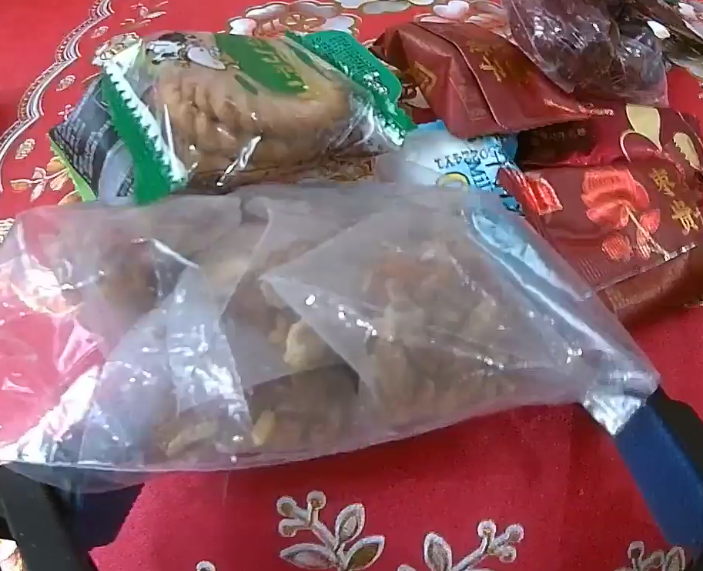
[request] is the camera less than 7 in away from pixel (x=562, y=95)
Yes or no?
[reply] yes
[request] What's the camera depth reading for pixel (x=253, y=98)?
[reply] 4.0 in
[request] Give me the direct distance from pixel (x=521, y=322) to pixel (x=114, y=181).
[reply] 4.4 in
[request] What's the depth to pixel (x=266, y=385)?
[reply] 3.0 in
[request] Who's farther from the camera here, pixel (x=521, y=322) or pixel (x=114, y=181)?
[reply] pixel (x=114, y=181)
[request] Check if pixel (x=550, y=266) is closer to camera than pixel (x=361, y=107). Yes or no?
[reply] yes
